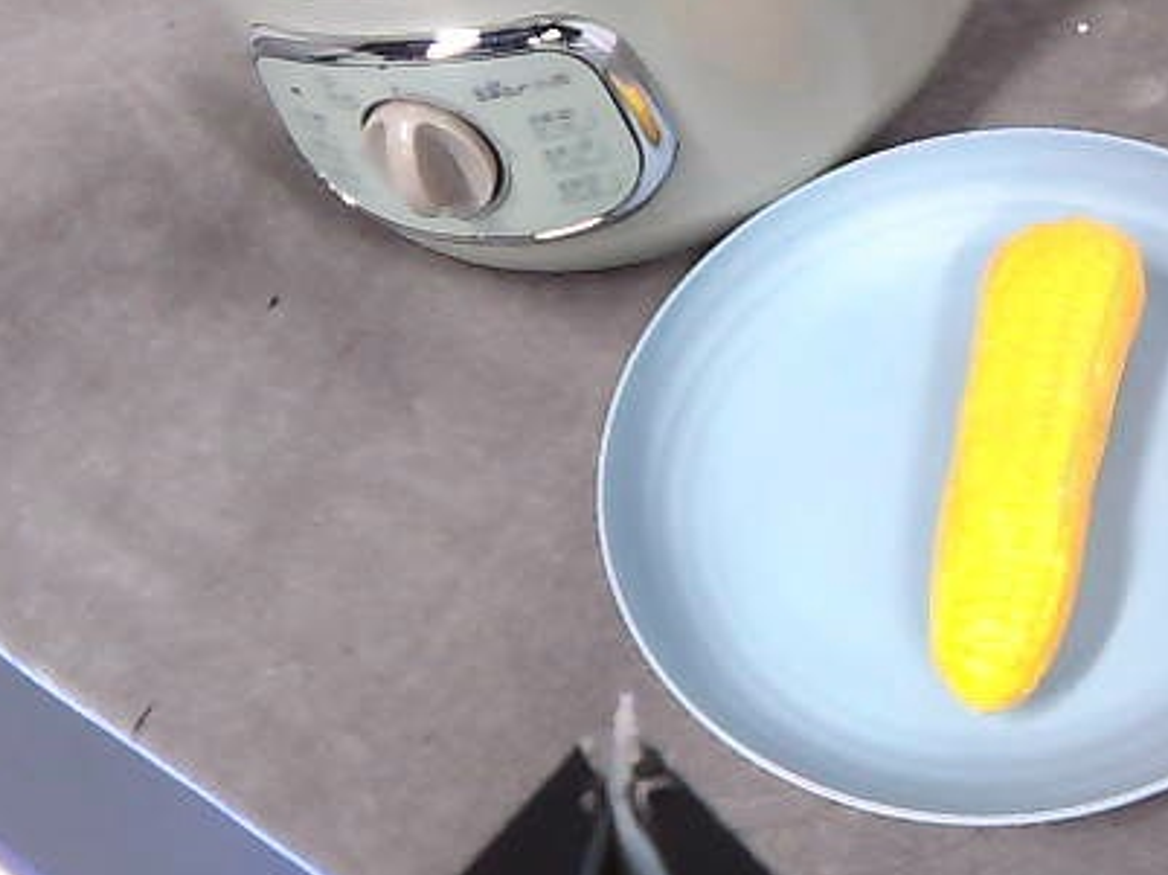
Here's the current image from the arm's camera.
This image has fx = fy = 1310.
Query: Let me know whether the yellow corn seen at (1061, 295) exceeds 19 millimetres in width. Return a boolean.
Result: True
Query: Depth-wise, which is further back, the light-blue plate seen at (788, 393) or the yellow corn seen at (1061, 295)?
Result: The more distant is the light-blue plate.
Query: Actual length of the yellow corn seen at (1061, 295), please.
Result: I'd guess 129 millimetres.
Query: Tell me the distance between the light-blue plate seen at (788, 393) and the yellow corn seen at (1061, 295).
Result: Somewhere around 85 millimetres.
